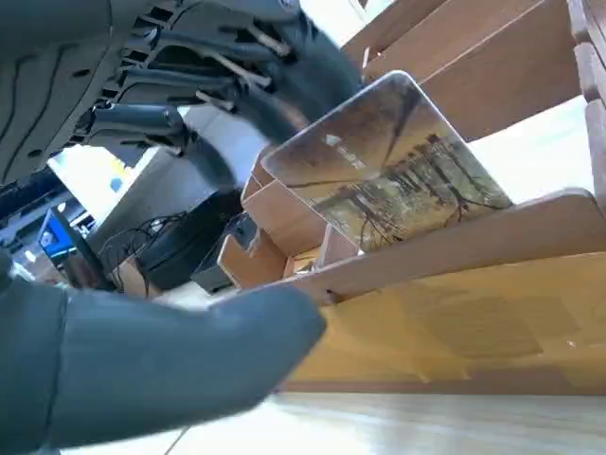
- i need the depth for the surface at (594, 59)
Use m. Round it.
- 0.12 m or so.
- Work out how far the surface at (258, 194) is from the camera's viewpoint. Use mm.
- I'd say 263 mm.
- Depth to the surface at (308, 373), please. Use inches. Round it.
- Approximately 9 in.
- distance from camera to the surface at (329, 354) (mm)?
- 198 mm from the camera.
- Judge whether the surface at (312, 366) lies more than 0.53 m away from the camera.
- no
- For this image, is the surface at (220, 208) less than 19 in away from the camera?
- no
